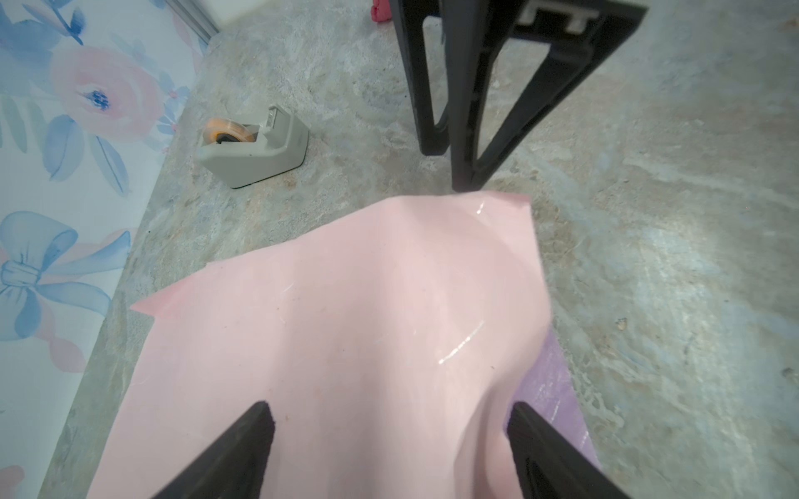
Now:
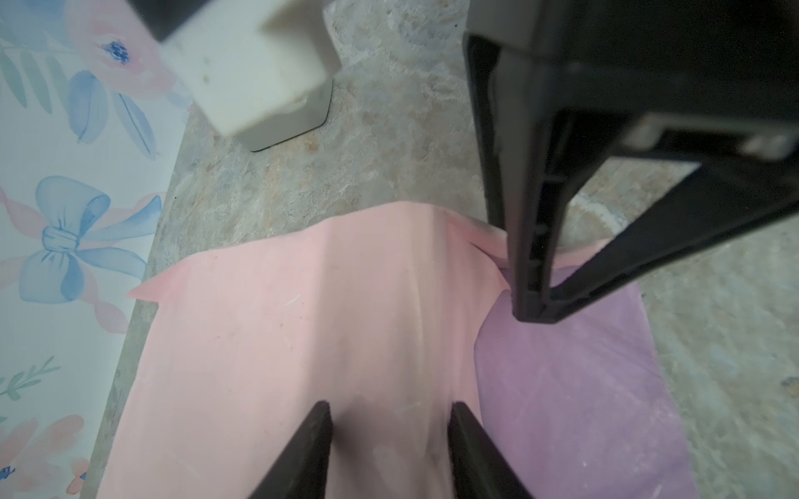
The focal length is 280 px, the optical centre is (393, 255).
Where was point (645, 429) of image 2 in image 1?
[544, 368]
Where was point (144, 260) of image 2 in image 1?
[108, 294]
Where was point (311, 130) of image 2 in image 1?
[289, 170]
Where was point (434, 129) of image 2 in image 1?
[392, 169]
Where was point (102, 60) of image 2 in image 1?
[82, 106]
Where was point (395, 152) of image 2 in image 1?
[362, 187]
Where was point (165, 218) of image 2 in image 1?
[136, 252]
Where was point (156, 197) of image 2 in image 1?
[126, 233]
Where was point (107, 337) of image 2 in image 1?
[60, 376]
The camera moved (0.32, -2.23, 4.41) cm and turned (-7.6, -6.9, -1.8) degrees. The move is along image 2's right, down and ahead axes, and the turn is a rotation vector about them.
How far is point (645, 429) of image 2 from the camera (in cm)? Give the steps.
Match in image 1: (544, 368)
Lens distortion: small, but non-square pixels can throw off triangulation
Estimated depth ≈ 11.1 cm
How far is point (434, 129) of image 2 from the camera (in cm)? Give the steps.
Match in image 1: (392, 169)
Lens distortion: small
With the camera's turn undone = (392, 169) rotated by (7.6, 6.9, 1.8) degrees = (430, 126)
Parallax in x = 430 - 434 = -4 px, too small to triangulate
Estimated depth ≈ 19.7 cm
